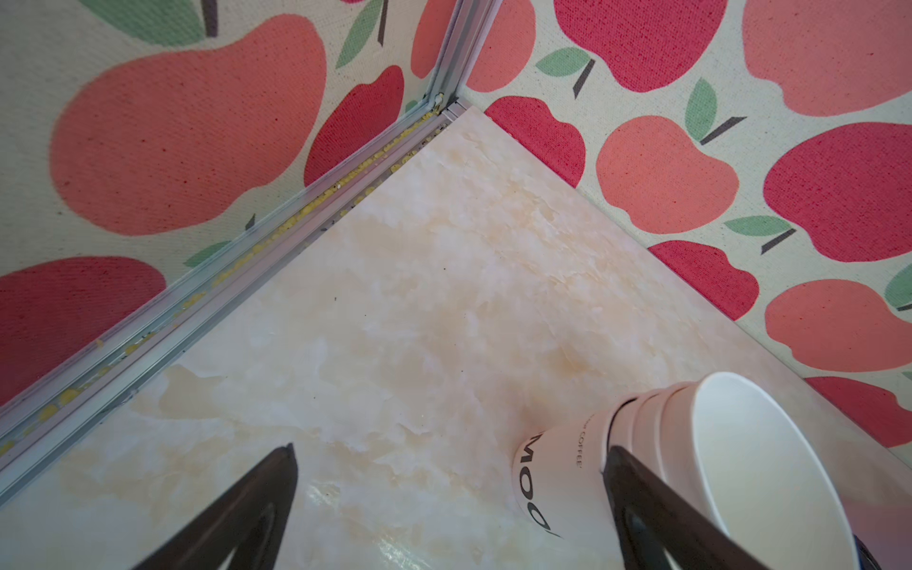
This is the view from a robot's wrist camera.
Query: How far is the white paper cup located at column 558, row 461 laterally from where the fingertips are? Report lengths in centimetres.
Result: right 6.9
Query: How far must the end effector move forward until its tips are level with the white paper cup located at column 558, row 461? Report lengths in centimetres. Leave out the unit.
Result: 6.9
